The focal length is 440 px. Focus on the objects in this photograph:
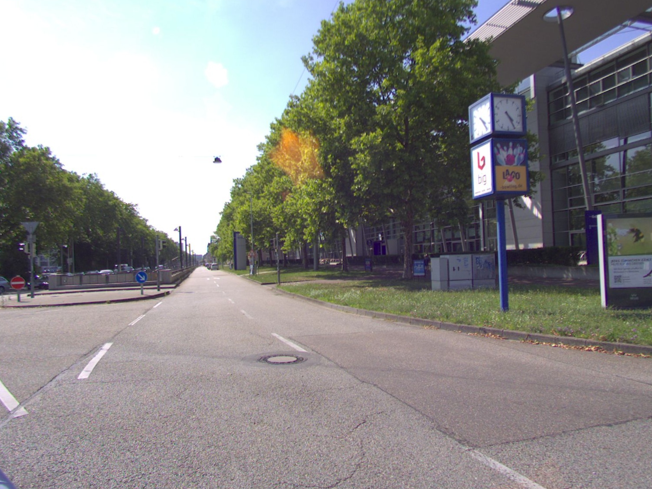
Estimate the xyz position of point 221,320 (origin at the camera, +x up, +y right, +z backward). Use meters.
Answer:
(-2.11, -2.97, -12.44)

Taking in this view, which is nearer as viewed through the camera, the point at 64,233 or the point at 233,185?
the point at 64,233

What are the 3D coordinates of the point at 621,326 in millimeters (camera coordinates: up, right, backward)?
(-1515, 5569, -8175)

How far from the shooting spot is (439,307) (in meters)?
12.4

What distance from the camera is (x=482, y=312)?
36.1ft

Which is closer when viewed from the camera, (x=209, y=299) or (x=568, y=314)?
(x=568, y=314)

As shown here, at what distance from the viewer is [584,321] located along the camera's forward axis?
358 inches

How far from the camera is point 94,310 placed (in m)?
17.3

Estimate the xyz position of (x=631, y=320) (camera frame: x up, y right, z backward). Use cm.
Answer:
(-149, 613, -869)

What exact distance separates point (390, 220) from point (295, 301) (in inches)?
380

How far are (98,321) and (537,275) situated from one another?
2277cm

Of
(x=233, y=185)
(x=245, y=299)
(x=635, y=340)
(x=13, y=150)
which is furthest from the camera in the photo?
(x=233, y=185)

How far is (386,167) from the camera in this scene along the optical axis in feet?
63.3

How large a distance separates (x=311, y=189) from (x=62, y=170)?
123 ft

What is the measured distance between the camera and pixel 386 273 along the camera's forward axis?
39589 millimetres

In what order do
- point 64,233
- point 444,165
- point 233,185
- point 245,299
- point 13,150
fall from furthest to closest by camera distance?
point 233,185 > point 64,233 > point 13,150 > point 444,165 > point 245,299

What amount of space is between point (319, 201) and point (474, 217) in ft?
26.2

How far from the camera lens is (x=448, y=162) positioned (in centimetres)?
2177

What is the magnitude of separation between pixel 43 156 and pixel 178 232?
19.2 metres

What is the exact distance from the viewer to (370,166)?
63.8 ft

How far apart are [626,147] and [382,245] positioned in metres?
46.3

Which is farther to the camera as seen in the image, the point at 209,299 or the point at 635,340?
the point at 209,299

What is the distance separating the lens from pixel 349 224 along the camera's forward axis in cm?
2496
